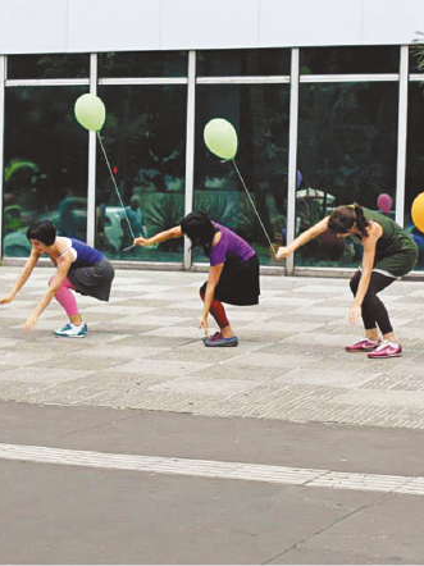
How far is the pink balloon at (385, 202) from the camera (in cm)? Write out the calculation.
Endpoints: (385, 192), (385, 213)
True size ≈ 32.9 cm
Apparent size = 213 - 192 = 21 px
Focal length ≈ 1270 px
Depth = focal length × true size / apparent size = 1270 × 32.9 / 21 = 1989.7 cm
